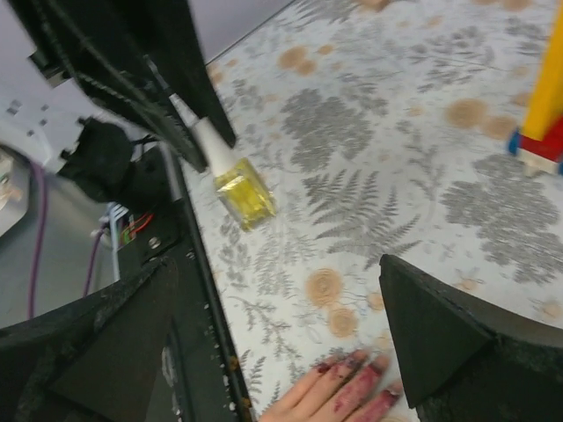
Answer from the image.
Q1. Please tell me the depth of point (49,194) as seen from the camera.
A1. 719 millimetres

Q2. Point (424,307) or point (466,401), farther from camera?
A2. Point (424,307)

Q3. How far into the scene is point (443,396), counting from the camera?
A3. 91 millimetres

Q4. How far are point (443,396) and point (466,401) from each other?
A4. 12 millimetres

